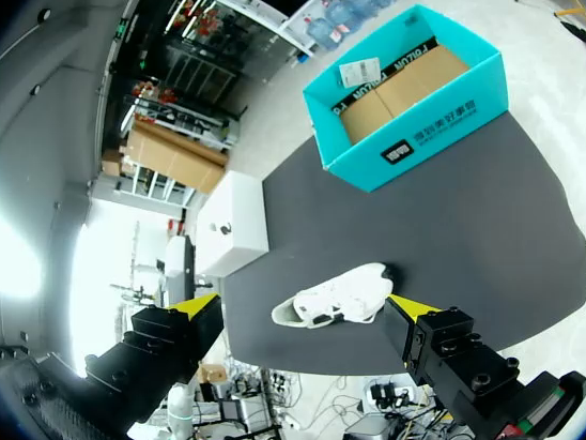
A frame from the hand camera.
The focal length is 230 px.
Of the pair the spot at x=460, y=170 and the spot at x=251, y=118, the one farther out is the spot at x=251, y=118.
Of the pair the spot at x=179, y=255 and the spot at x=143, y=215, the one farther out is the spot at x=143, y=215.
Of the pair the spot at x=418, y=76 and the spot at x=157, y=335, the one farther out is the spot at x=418, y=76.
